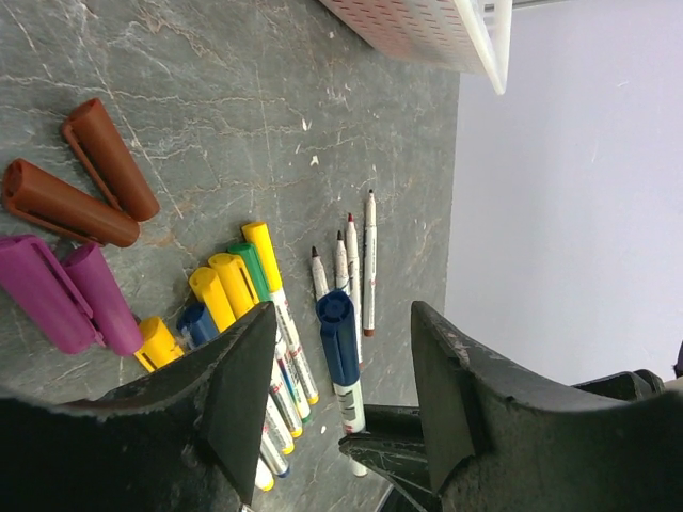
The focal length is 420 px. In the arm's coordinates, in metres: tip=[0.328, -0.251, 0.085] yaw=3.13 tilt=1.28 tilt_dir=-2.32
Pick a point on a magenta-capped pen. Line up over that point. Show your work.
Magenta-capped pen: at (75, 301)
Where the gripper would land: (194, 295)
Gap right in the picture: about -0.052 m
Gap up in the picture: about 0.007 m
Picture right, in the arm's axes = (cos(yaw), sin(yaw)) = (cos(3.13), sin(3.13)) = (-1.000, 0.012)
Picture up, in the arm's axes = (-sin(yaw), cos(yaw)) = (-0.012, -1.000)
Move = gap right * picture right + gap up * picture up = -0.052 * (-1.000, 0.012) + 0.007 * (-0.012, -1.000) = (0.052, -0.008) m
Goal = tip + move = (0.328, -0.251) + (0.052, -0.008) = (0.380, -0.259) m
Distance to move = sqrt(0.052^2 + (-0.008)^2) = 0.053 m
Lined up before moving (within 0.02 m)? 0.053 >= 0.02, so no
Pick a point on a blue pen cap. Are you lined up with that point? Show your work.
Blue pen cap: at (335, 306)
Where the gripper would land: (194, 295)
Gap right in the picture: about -0.018 m, after correcting for the viewing angle (in raw pixels, the point is right of the landing spot)
Gap up in the picture: about 0.006 m, after correcting for the viewing angle (in raw pixels, the point is below the landing spot)
Picture right, in the arm's axes = (cos(yaw), sin(yaw)) = (cos(3.13), sin(3.13)) = (-1.000, 0.012)
Picture up, in the arm's axes = (-sin(yaw), cos(yaw)) = (-0.012, -1.000)
Move = gap right * picture right + gap up * picture up = -0.018 * (-1.000, 0.012) + 0.006 * (-0.012, -1.000) = (0.018, -0.006) m
Goal = tip + move = (0.328, -0.251) + (0.018, -0.006) = (0.346, -0.257) m
Distance to move = sqrt(0.018^2 + (-0.006)^2) = 0.019 m
Lined up (within 0.02 m)? 0.019 < 0.02, so yes
